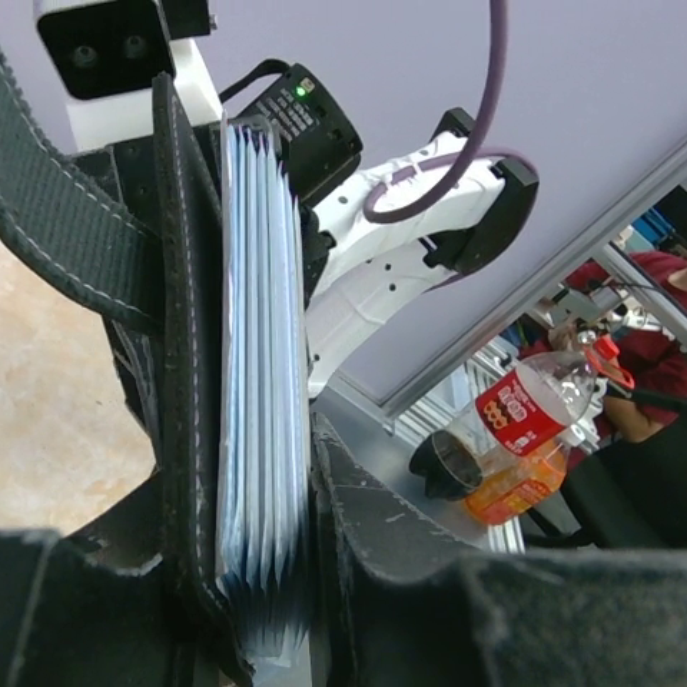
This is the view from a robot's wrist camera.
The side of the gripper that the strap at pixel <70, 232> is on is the left.
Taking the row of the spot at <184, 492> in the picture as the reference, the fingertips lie above it.
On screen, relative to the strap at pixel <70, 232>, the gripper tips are lower.
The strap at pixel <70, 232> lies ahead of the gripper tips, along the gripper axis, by 0.7cm.
